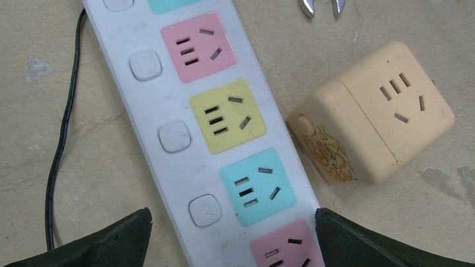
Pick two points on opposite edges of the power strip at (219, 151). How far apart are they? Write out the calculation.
Actual size ≈ 7.5 cm
Opposite edges: (155, 178), (284, 125)
Size in the image = √((284 - 155)² + (178 - 125)²) = 139 px
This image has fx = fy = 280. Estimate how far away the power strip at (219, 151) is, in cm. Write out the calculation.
Depth = focal length · actual size / size in the image = 280 · 7.5 / 139 = 15.1 cm
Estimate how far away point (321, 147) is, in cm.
16.0
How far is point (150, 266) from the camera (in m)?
0.174
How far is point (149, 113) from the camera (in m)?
0.150
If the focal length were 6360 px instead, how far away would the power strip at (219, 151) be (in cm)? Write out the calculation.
Depth = focal length · actual size / size in the image = 6360 · 7.5 / 139 = 343.2 cm
